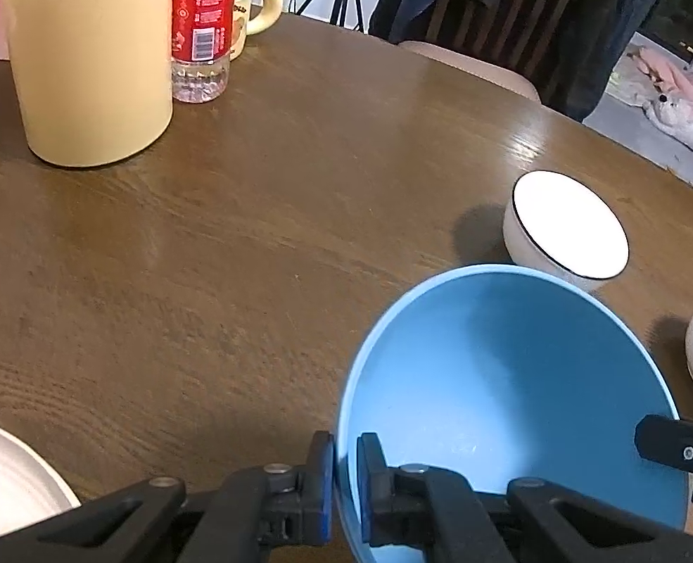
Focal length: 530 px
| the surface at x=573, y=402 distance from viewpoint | 215mm |
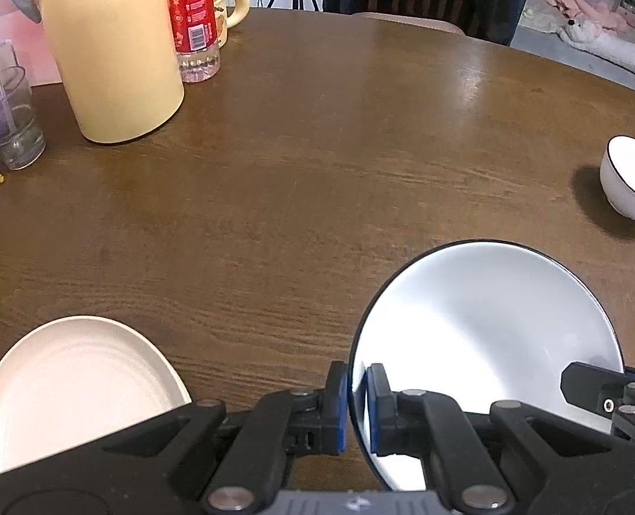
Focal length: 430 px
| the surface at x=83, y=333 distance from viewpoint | 306mm |
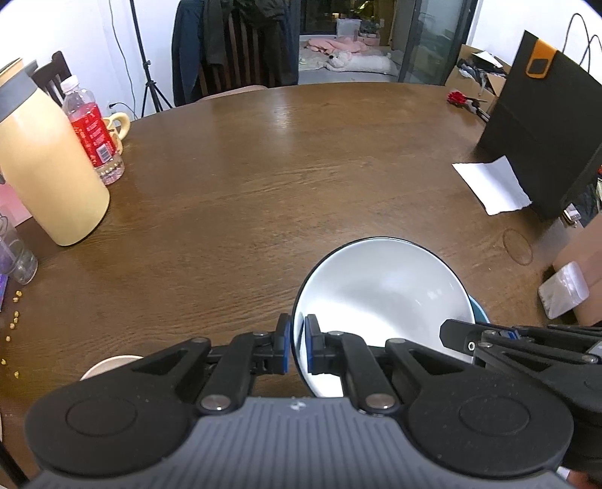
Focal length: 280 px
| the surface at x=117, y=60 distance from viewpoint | 1019mm |
